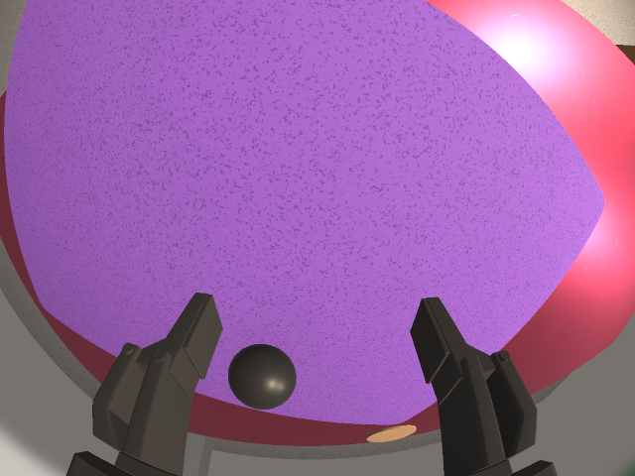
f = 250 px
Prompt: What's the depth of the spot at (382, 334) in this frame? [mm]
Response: 196 mm

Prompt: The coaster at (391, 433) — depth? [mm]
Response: 344 mm

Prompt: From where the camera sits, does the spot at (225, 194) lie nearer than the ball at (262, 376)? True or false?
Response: True

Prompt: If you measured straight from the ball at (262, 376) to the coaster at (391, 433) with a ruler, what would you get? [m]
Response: 0.362 m

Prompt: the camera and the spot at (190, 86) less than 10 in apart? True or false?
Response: True

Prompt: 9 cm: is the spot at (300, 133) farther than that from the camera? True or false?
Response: True

